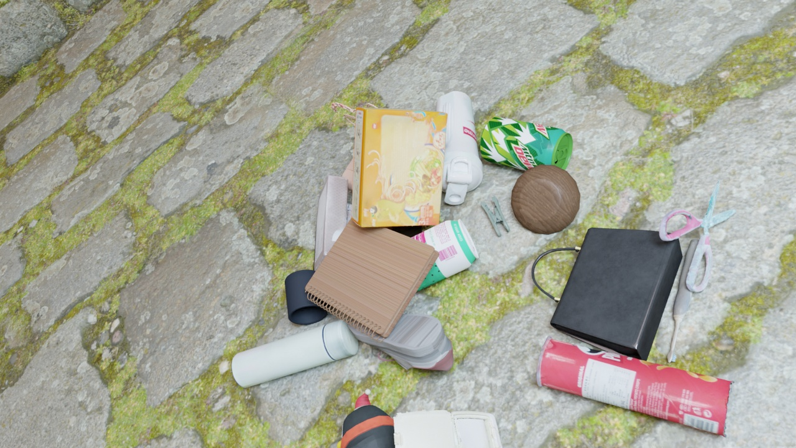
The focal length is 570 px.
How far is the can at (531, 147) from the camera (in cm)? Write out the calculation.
Edge pixels: (479, 138), (571, 155)
True size parallel to the image plane ≈ 16.5 cm
Size in pixels = sqrt((571 - 479)^2 + (155 - 138)^2) = 94 px
Distance = focal length * true size / size in pixels = 570 * 16.5 / 94 = 100.1 cm
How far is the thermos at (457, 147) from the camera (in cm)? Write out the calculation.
Edge pixels: (452, 91), (461, 203)
True size parallel to the image plane ≈ 21.2 cm
Size in pixels = sqrt((461 - 452)^2 + (203 - 91)^2) = 112 px
Distance = focal length * true size / size in pixels = 570 * 21.2 / 112 = 107.9 cm
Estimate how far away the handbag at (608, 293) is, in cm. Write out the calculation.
Edge pixels: (641, 229), (600, 347)
True size parallel to the image plane ≈ 18.7 cm
Size in pixels = sqrt((641 - 600)^2 + (347 - 229)^2) = 125 px
Distance = focal length * true size / size in pixels = 570 * 18.7 / 125 = 85.3 cm
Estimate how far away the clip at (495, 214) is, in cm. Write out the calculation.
Edge pixels: (483, 201), (500, 236)
True size parallel to the image plane ≈ 6.9 cm
Size in pixels = sqrt((500 - 483)^2 + (236 - 201)^2) = 39 px
Distance = focal length * true size / size in pixels = 570 * 6.9 / 39 = 100.8 cm
